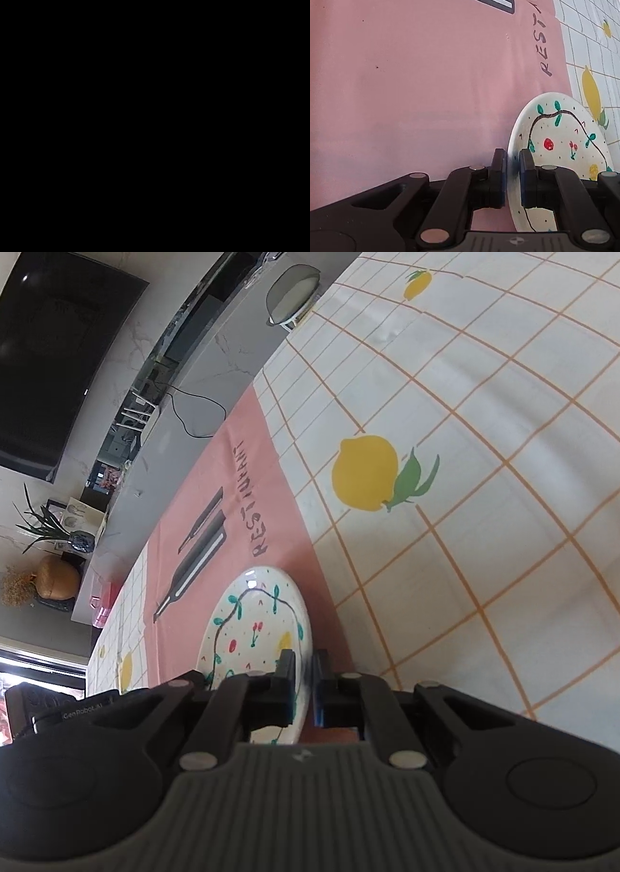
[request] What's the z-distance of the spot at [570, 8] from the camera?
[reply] 31 cm
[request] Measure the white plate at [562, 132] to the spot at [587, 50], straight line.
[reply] 19 cm
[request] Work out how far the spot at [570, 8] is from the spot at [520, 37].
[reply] 14 cm
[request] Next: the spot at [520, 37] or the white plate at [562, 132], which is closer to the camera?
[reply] the white plate at [562, 132]
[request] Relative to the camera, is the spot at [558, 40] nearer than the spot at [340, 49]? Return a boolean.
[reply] false
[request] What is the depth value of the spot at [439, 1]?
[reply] 17 cm
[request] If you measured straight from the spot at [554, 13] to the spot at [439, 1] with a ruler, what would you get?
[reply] 17 cm
